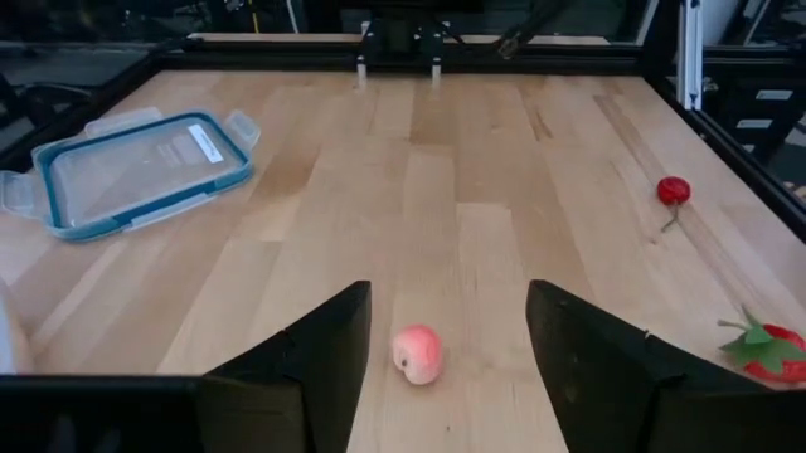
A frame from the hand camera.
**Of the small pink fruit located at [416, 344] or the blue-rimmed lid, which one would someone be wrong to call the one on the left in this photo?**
the small pink fruit

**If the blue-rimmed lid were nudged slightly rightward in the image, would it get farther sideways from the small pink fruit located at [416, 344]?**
no

